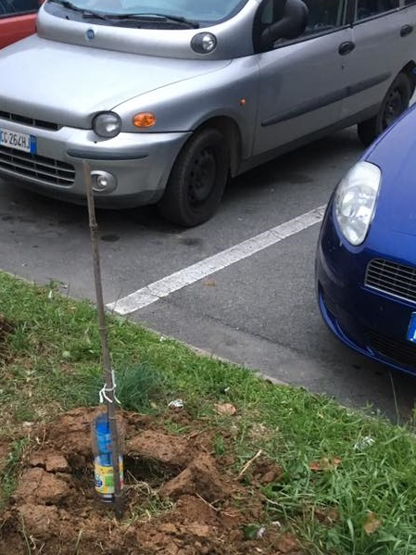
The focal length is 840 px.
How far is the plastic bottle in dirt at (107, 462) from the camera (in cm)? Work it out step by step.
Edges: (105, 412), (109, 502)
True size ≈ 29.3 cm
Size in pixels = √((109 - 105)² + (502 - 412)²) = 90 px
Distance from the camera = focal length · true size / size in pixels = 840 · 29.3 / 90 = 273.5 cm
